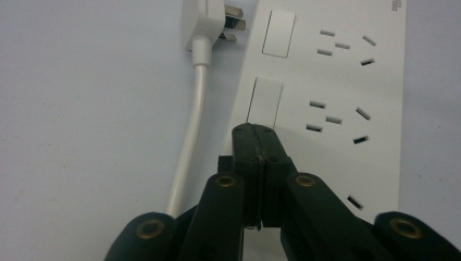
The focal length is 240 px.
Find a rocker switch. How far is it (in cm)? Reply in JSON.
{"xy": [264, 101], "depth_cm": 12.1}
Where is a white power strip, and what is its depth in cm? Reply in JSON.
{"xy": [336, 92], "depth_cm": 12.2}
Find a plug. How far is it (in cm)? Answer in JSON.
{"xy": [210, 21], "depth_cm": 12.7}
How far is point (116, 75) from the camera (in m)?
0.155
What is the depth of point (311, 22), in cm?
13.5
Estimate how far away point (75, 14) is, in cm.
16.8
